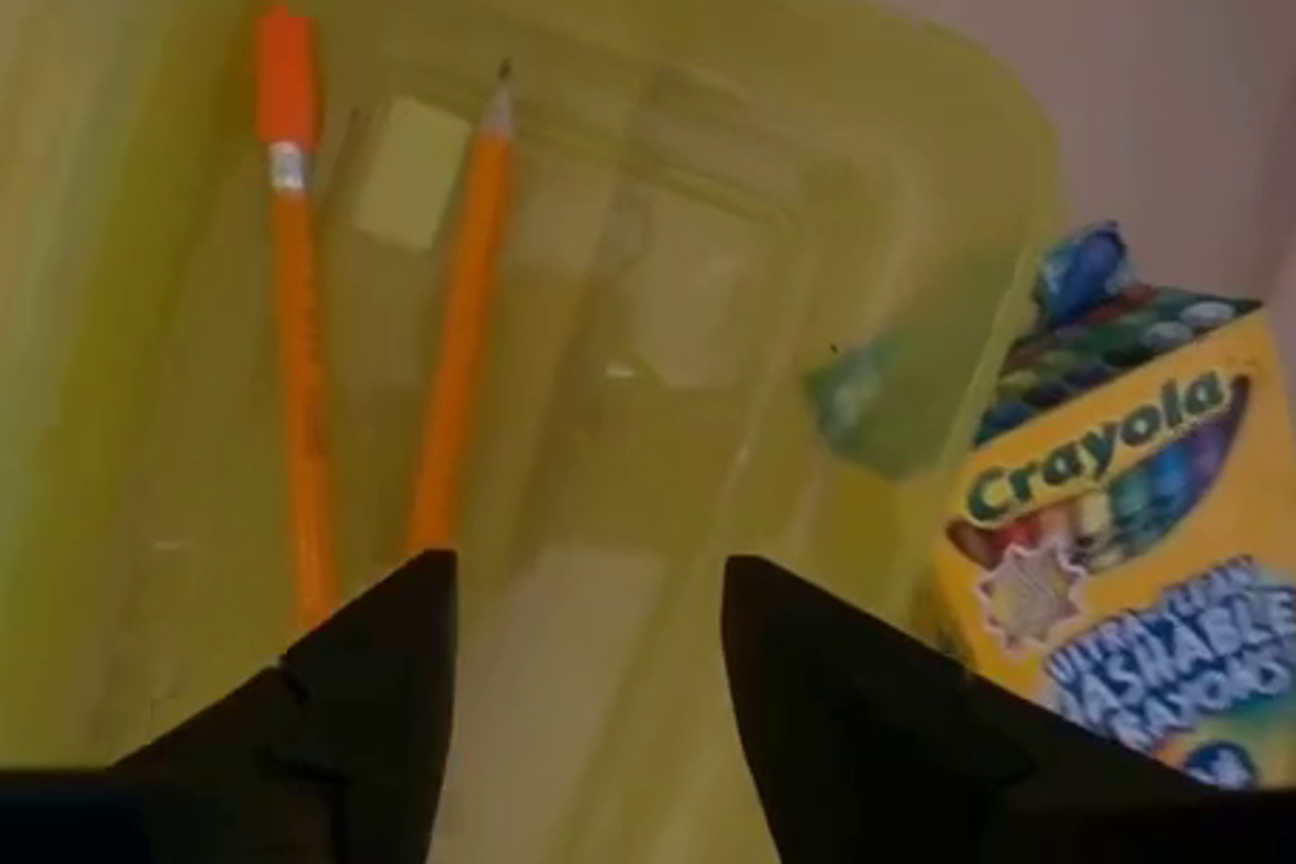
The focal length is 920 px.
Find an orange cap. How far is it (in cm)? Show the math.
Location: (291, 83)
Edges: (288, 9), (288, 140)
Size in the image = 140 − 9 = 131 px
Physical size ≈ 2.2 cm
Depth = focal length × physical size / size in the image = 920 × 2.2 / 131 = 15.5 cm
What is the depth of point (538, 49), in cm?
16.8
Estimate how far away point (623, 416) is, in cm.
17.9
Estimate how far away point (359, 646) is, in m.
0.079
